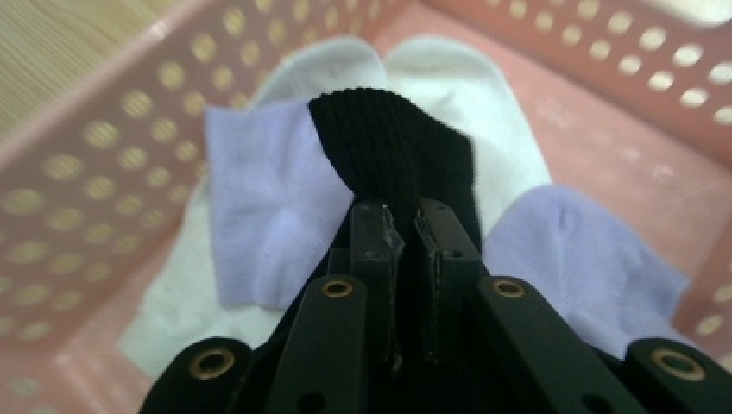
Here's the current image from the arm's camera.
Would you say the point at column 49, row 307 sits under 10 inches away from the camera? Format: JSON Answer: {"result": true}
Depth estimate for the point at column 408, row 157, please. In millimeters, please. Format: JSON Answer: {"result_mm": 106}
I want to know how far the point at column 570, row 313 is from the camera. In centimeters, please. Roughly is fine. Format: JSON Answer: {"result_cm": 15}
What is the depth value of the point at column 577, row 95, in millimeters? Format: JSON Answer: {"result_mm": 193}
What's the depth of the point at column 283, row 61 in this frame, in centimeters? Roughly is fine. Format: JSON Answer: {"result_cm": 17}
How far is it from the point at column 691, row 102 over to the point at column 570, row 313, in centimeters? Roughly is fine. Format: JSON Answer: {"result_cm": 11}
